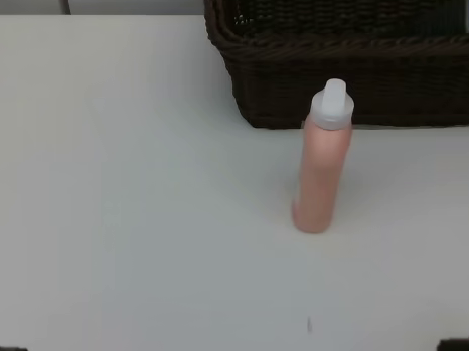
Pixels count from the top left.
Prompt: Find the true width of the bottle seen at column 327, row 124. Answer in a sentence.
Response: The true width of the bottle seen at column 327, row 124 is 0.027 m.

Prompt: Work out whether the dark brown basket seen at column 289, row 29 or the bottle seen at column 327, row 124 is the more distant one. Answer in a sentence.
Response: Looking at the dark brown basket seen at column 289, row 29 and the bottle seen at column 327, row 124, the one further back is the dark brown basket.

